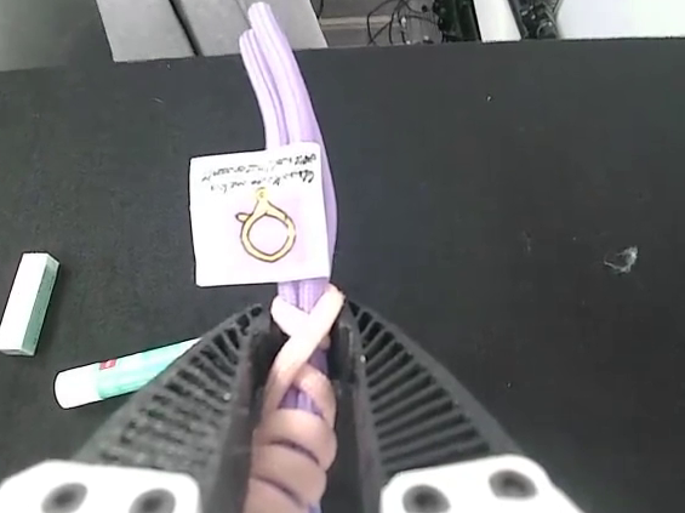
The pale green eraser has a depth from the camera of 0.331m.
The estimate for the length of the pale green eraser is 0.061m.
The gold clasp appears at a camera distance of 0.134m.
